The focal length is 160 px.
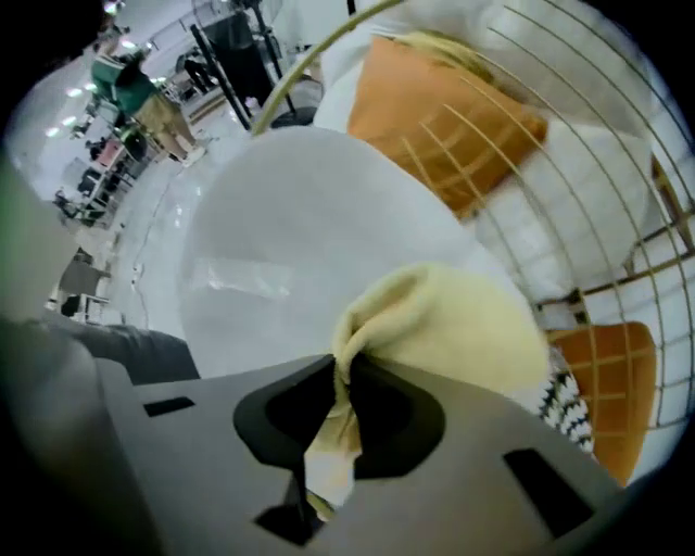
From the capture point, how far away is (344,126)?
1.287ft

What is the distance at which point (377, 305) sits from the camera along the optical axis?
0.091 m

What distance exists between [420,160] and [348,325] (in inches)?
13.82

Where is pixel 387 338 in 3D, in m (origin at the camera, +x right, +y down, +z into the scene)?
(0.021, 0.036, 0.082)

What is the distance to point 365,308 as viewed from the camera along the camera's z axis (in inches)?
3.57

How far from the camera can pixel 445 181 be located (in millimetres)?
287

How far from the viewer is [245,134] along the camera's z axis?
1.027 m

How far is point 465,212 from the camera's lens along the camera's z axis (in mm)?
331

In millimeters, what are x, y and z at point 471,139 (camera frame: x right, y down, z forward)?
(215, -228, 194)

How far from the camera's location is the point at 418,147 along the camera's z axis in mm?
259

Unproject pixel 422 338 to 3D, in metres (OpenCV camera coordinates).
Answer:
(0.043, 0.038, 0.083)

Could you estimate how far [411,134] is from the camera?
0.246m

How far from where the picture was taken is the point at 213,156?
991 mm
